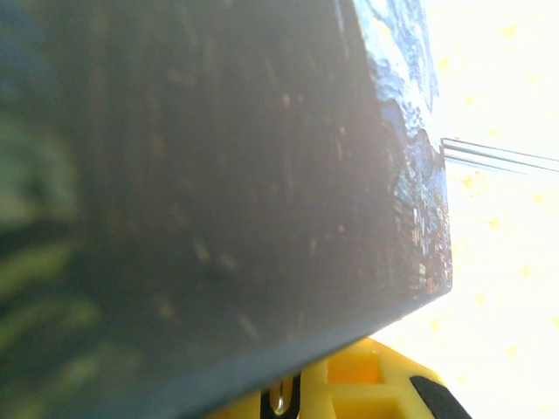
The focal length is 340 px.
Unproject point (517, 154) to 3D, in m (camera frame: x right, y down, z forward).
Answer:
(0.457, -0.105, 0.642)

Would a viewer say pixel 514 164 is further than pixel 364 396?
Yes

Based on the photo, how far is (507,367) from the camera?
22.35 inches

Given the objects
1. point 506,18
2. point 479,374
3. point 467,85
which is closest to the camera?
point 506,18

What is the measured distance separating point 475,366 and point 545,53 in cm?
48.6

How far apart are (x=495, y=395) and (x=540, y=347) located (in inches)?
4.32

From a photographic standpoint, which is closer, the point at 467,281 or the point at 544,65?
the point at 544,65

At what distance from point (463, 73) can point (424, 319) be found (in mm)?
415

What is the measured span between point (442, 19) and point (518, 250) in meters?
0.429

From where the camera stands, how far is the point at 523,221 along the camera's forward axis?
63.1 cm

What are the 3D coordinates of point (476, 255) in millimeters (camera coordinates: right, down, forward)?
(372, 83, 630)

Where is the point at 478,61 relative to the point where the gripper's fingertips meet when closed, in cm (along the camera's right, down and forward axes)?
(28.9, -24.7, 39.2)

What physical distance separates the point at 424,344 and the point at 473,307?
0.361 feet

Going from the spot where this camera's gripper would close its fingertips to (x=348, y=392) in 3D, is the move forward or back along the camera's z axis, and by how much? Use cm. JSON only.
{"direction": "back", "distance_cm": 3.5}

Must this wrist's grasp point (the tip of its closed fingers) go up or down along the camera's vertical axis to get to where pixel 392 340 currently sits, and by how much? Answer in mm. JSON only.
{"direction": "down", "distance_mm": 198}

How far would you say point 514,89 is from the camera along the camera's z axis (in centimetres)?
51.1

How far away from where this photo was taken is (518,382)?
0.558 m

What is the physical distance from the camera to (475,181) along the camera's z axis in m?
0.671

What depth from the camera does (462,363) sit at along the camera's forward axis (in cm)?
58.2

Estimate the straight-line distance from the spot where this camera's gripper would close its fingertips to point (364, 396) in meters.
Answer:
0.038

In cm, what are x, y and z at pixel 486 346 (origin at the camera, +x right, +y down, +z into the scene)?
(36.2, 23.3, 58.2)

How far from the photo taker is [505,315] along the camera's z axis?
1.937 ft

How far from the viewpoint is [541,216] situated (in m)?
0.627

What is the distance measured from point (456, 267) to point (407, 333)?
153mm

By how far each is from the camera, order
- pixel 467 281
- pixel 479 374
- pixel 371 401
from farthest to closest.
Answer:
pixel 467 281 → pixel 479 374 → pixel 371 401

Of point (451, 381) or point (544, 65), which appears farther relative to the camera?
point (451, 381)

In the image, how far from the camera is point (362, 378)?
0.233 feet
